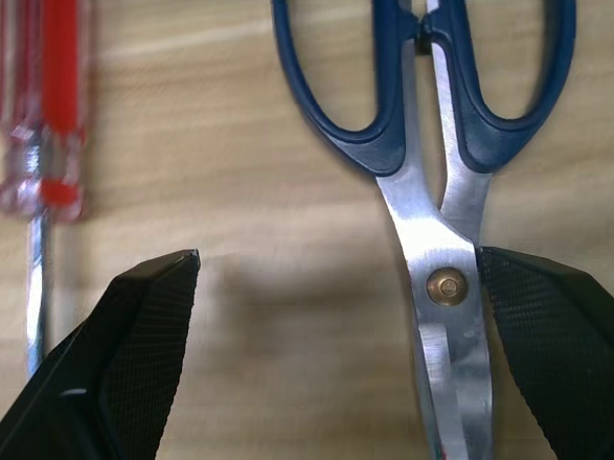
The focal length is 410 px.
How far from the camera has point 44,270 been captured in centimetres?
12.1

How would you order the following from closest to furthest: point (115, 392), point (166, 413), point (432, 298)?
point (115, 392), point (166, 413), point (432, 298)

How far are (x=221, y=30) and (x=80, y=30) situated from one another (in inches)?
1.74

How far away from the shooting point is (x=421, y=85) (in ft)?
0.37

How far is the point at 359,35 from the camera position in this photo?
0.12 metres

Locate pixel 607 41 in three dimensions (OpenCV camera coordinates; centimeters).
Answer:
(8.3, -5.2, 11.1)

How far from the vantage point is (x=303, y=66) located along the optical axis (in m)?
0.12

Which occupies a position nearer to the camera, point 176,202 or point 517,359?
point 517,359

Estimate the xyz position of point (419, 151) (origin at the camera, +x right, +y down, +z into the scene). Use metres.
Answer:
(0.030, -0.021, 0.109)

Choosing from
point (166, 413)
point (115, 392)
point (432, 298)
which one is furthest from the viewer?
point (432, 298)

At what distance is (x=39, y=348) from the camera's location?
0.12 meters

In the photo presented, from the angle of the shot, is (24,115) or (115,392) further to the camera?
(24,115)

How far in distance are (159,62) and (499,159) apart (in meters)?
0.11

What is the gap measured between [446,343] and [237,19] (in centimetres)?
11.3

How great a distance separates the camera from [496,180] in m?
0.11

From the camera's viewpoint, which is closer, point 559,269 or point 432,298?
point 559,269

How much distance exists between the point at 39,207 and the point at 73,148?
0.79 inches

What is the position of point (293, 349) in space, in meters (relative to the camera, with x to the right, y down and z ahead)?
(-0.004, 0.033, 0.114)

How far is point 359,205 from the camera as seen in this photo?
116 millimetres

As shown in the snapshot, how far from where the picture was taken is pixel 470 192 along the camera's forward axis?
0.11m

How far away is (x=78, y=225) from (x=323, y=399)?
3.53 inches

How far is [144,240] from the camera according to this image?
12.4 centimetres

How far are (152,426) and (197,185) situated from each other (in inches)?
2.73
